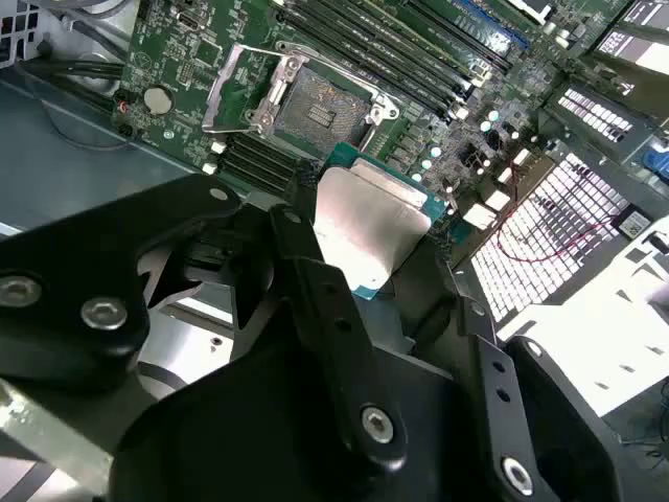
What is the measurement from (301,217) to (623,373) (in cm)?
55.4

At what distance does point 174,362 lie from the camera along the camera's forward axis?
393 mm

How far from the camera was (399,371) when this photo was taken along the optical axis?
8.4 cm

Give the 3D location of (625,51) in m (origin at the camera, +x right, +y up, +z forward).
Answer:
(0.196, 0.132, 0.275)

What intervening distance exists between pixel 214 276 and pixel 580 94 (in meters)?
0.28

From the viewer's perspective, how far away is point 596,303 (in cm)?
22.6

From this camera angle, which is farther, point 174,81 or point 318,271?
point 174,81

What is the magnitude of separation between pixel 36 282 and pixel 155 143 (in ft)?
1.00

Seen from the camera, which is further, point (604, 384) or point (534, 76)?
point (604, 384)

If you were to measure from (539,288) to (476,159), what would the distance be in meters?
0.12

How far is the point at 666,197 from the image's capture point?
20.6 centimetres

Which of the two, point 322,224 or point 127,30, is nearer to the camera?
point 322,224

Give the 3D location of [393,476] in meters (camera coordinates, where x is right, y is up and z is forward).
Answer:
(0.009, -0.034, 0.062)

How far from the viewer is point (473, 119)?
0.32 metres

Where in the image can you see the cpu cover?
[225,89]

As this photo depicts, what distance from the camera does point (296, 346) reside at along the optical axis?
0.08 meters

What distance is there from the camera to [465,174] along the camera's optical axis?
1.128 feet

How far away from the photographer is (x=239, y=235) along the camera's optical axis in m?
0.10
